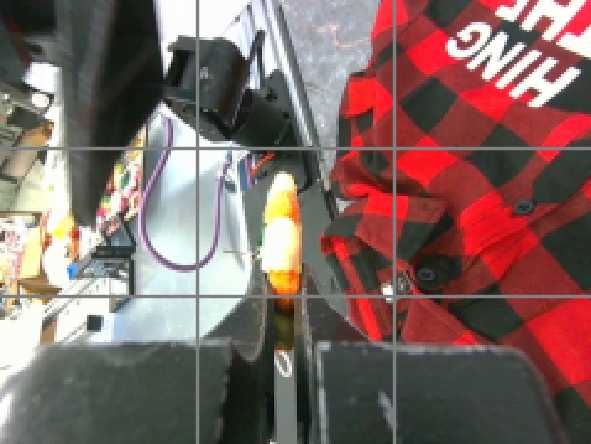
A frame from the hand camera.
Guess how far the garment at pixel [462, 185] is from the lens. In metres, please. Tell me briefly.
The depth is 0.270 m.

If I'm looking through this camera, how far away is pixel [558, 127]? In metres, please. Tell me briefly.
Approximately 0.234 m.

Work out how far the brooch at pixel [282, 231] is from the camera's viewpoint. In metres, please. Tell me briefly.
I'd say 0.124 m.

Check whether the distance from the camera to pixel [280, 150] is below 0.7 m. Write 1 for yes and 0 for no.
1

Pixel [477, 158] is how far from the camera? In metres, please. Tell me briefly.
That's 0.270 m.

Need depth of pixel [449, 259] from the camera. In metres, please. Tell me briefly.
It's about 0.265 m away.

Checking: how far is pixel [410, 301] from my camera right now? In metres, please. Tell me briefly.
Around 0.280 m.

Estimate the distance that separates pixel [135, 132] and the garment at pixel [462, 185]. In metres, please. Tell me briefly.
Just about 0.227 m.

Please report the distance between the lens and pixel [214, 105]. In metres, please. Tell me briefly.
Pixel [214, 105] sits about 0.336 m away.

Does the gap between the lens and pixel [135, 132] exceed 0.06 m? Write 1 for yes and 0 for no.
1

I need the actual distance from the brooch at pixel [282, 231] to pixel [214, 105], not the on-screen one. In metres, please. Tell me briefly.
Looks like 0.250 m.

